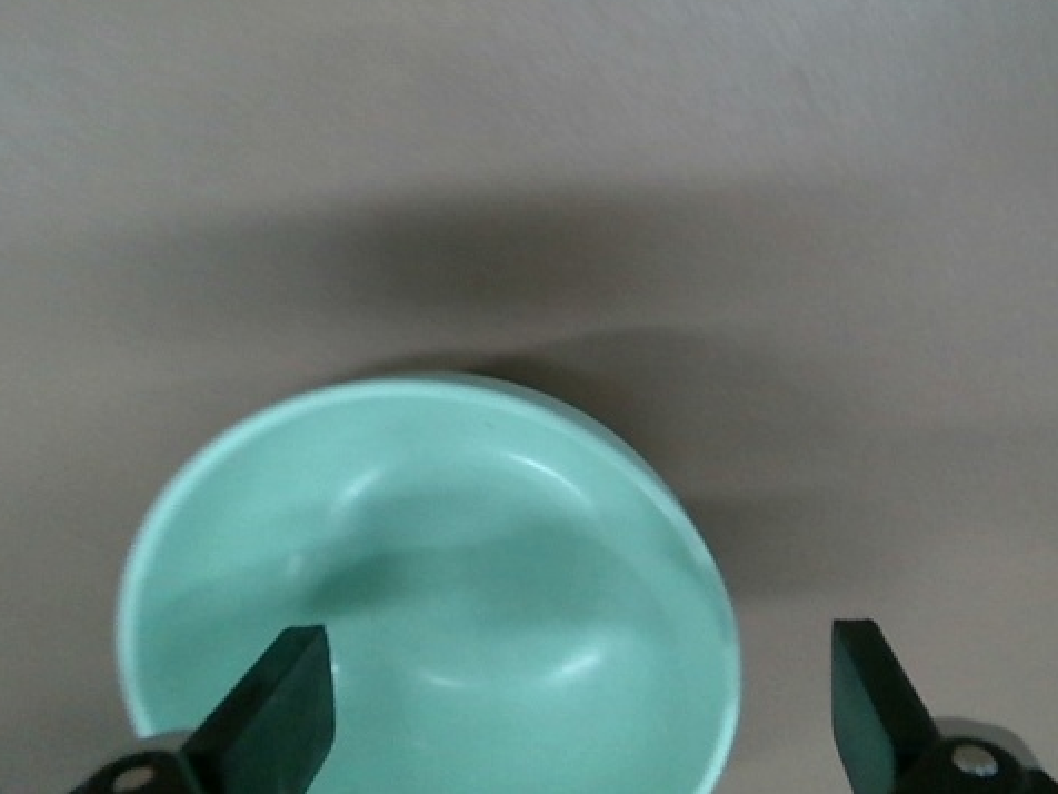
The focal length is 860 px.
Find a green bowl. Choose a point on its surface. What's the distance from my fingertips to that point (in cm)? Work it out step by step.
Where the fingertips would meet: at (582, 639), depth ≈ 16.4 cm
Green bowl: at (516, 594), depth ≈ 22.0 cm
Ahead = object depth - fingertip depth = 22.0 - 16.4 = 5.6 cm
Right of the fingertips ≈ -2.1 cm
Down from the fingertips ≈ 0.9 cm
Straight-line distance = √(ahead² + right² + down²) = √(5.6² + (-2.1)² + 0.9²) = 6.0 cm
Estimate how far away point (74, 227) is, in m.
0.207
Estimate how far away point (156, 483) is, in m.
0.222
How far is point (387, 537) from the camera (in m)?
0.216
